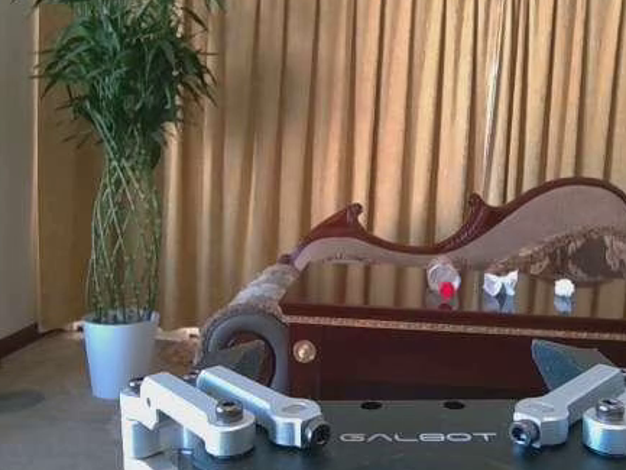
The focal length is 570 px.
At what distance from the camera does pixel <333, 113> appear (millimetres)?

3178 mm

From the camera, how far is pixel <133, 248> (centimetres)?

269.5 cm

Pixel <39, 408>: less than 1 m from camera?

No

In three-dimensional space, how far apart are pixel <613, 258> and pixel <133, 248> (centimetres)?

212.6 cm

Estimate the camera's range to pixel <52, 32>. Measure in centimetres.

320.9 cm

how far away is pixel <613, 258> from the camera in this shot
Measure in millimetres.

2309 mm

